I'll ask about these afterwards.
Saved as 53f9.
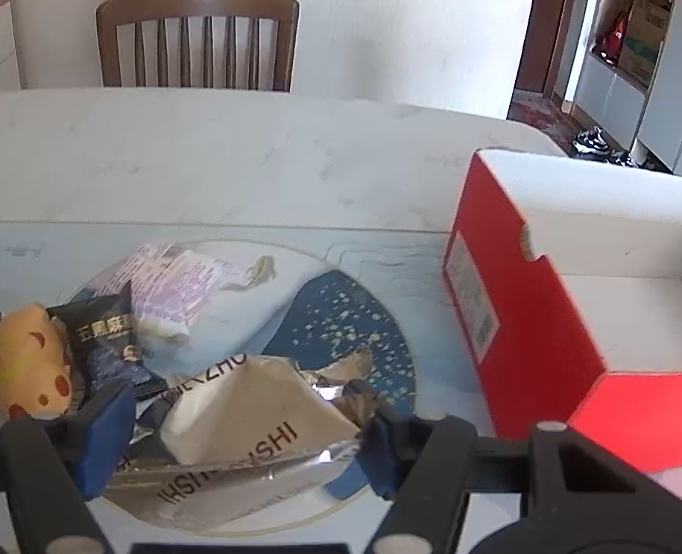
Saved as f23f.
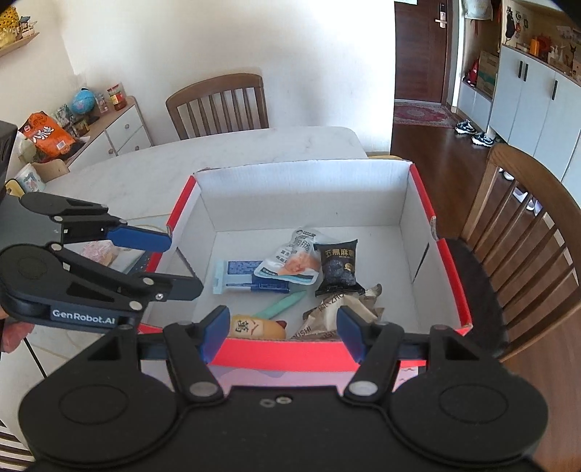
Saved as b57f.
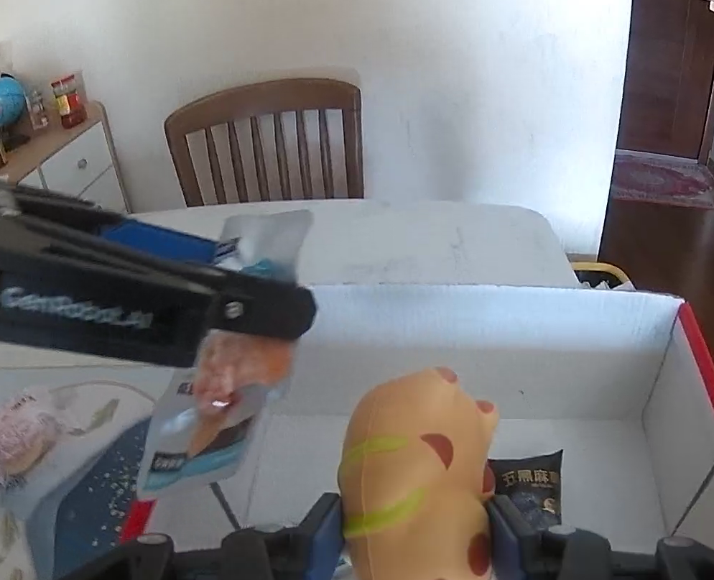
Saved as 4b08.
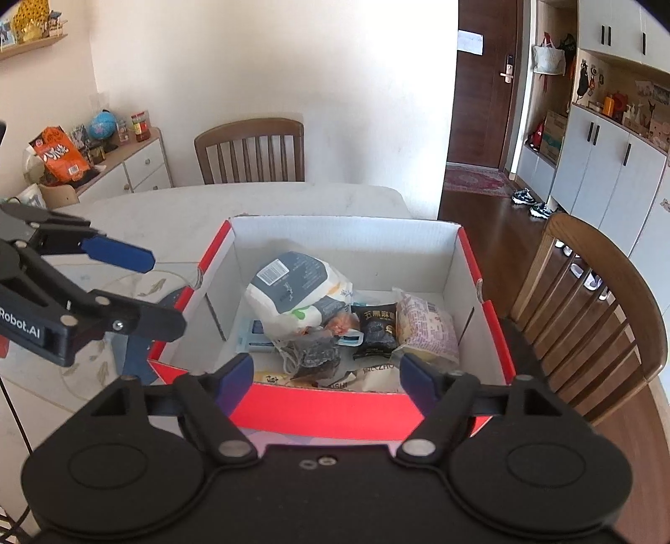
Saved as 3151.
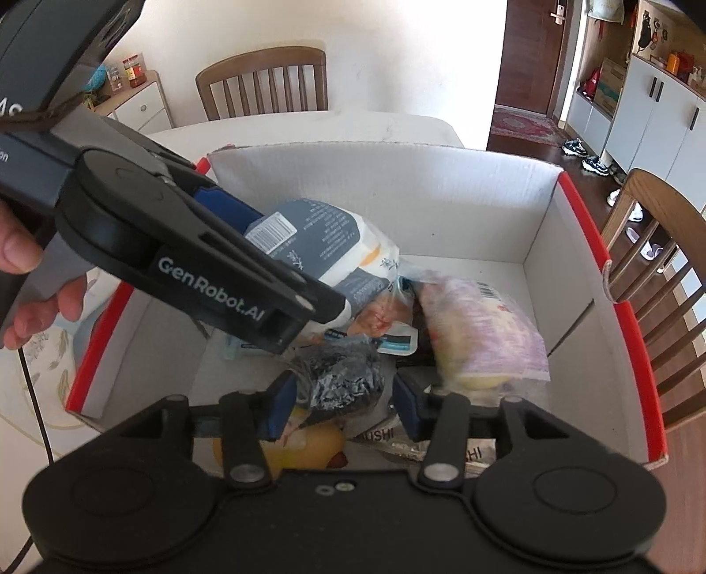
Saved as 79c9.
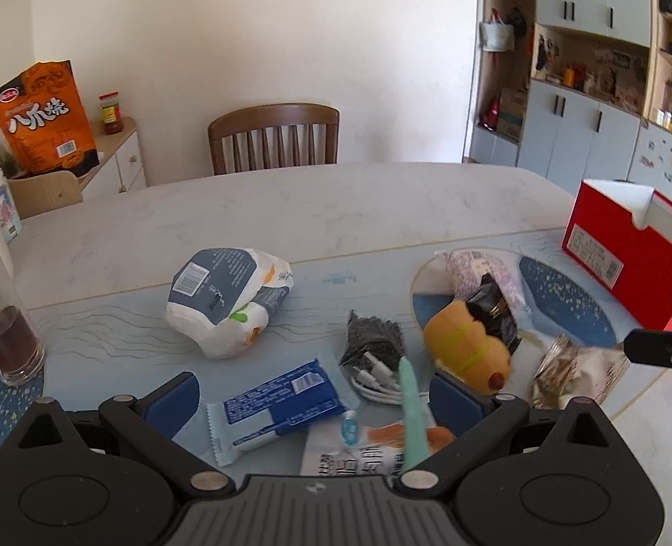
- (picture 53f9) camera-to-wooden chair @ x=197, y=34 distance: 1.172m.
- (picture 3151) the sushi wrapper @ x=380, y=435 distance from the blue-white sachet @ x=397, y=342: 0.063m.
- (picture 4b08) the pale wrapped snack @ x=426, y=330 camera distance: 0.295m.
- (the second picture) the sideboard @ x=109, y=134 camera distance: 0.964m.
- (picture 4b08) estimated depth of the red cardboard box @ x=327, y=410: 0.217m.
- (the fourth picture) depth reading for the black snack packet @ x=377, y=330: 0.325m.
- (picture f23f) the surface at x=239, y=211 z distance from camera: 0.372m.
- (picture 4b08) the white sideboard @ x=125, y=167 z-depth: 0.983m.
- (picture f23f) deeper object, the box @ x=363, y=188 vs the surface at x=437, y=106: The surface at x=437, y=106.
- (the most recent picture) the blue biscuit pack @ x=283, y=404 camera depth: 0.219m.
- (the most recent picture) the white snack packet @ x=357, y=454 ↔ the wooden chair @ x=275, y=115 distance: 1.108m.
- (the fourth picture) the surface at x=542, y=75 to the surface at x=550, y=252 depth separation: 1.141m.
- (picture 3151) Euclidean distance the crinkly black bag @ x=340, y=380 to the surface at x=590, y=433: 0.151m.
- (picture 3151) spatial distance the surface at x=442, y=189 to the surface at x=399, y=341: 0.120m.
